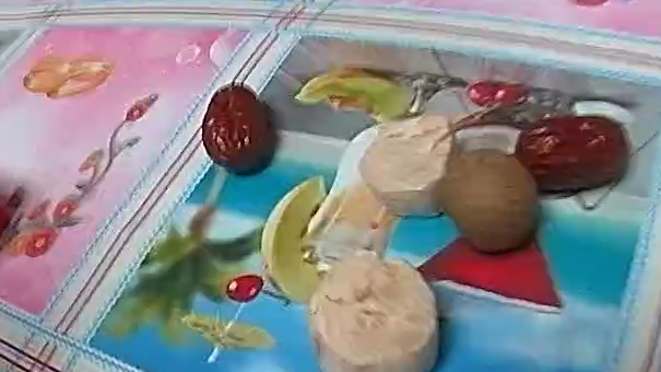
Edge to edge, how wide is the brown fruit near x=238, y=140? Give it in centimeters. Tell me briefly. In reality, the brown fruit near x=238, y=140 is 2.0 cm wide.
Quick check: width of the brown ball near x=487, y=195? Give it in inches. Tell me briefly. The brown ball near x=487, y=195 measures 0.9 in across.
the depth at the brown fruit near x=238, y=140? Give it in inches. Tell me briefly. The brown fruit near x=238, y=140 appears at a camera distance of 7.1 in.
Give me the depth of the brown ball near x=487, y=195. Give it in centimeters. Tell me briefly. From the viewpoint of this photo, the brown ball near x=487, y=195 is 14.3 cm away.
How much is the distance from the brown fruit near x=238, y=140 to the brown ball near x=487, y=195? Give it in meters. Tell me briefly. Going straight from the brown fruit near x=238, y=140 to the brown ball near x=487, y=195 covers 0.075 m.
